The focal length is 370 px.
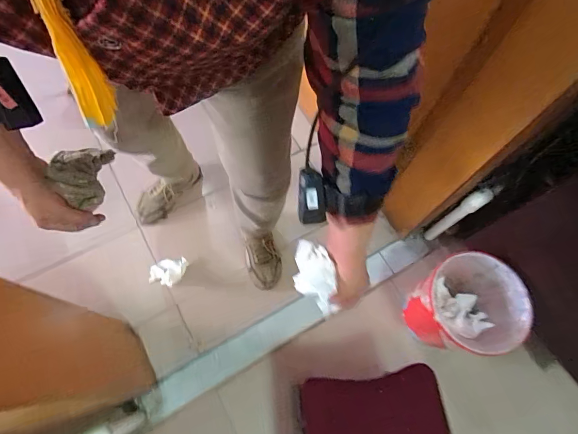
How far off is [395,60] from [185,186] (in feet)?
3.16

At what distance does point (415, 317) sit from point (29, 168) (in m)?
0.98

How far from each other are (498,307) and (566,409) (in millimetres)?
528

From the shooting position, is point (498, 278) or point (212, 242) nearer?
point (498, 278)

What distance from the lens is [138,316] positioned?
1026 mm

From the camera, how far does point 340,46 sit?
0.30 metres

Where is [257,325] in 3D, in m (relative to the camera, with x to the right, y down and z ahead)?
(-0.088, 0.303, 1.028)

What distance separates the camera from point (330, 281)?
0.51 m

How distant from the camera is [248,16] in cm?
25.0

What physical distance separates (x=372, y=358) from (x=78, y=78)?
3.191 feet

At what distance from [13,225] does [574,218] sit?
61.64 inches

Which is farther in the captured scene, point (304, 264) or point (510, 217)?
point (510, 217)

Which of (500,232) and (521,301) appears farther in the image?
(500,232)

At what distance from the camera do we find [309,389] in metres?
0.78

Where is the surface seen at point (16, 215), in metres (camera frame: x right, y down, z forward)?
(-0.861, -0.005, 1.158)

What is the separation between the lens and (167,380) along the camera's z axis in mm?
972

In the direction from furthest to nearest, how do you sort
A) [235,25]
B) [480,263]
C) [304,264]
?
[480,263] → [304,264] → [235,25]

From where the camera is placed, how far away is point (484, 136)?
31.62 inches

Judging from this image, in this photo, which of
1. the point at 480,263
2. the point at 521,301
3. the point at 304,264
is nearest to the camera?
the point at 304,264

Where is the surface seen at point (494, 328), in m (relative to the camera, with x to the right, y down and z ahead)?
(0.516, 0.281, 0.921)

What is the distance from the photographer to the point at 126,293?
3.442 feet

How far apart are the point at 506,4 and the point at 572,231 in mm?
581

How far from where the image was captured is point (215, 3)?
24.0cm
